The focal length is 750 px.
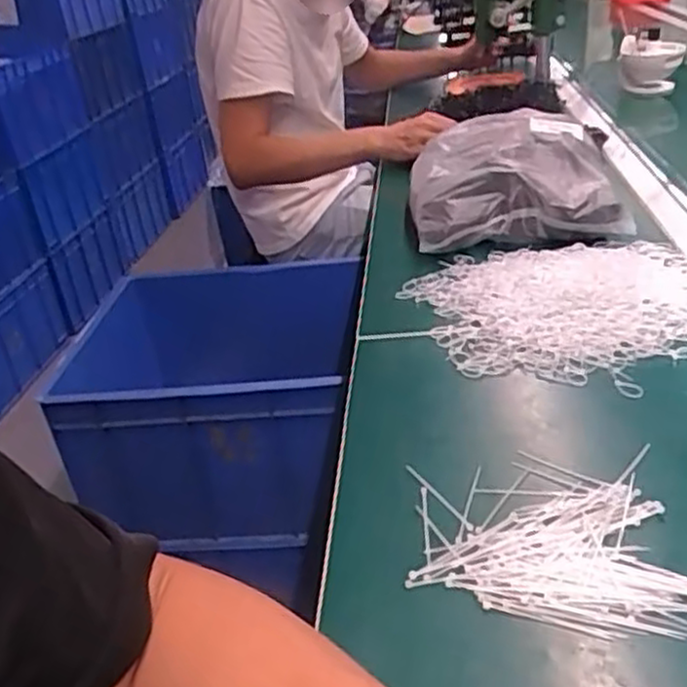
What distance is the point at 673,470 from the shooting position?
511 millimetres

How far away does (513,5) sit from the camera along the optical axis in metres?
1.382

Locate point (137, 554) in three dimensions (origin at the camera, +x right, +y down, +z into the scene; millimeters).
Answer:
(-102, 105, 376)

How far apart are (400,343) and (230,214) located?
1135 mm

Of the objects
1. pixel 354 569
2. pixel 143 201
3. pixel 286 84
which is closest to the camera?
pixel 354 569

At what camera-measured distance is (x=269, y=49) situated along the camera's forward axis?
1.192 m

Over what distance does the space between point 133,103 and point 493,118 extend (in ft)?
6.552

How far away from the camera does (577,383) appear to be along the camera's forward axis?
0.617 m

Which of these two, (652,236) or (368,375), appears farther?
(652,236)

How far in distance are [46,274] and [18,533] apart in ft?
6.741

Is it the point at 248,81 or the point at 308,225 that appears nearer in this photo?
the point at 248,81

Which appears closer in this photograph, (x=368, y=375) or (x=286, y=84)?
(x=368, y=375)

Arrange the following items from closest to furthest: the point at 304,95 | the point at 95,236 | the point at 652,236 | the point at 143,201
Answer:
the point at 652,236 < the point at 304,95 < the point at 95,236 < the point at 143,201

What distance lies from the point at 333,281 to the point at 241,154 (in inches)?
11.08

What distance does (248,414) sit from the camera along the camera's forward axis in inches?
40.40

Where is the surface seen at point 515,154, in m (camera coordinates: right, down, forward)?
(0.207, -0.228, 0.904)

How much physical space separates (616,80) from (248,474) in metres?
1.098

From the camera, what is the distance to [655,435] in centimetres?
54.8

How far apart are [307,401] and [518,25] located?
0.832 meters

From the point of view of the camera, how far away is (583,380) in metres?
0.619

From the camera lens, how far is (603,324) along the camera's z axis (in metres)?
0.673

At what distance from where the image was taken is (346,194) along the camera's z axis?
1407 millimetres

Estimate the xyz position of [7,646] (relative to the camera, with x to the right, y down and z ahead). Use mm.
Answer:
(-132, 119, 297)
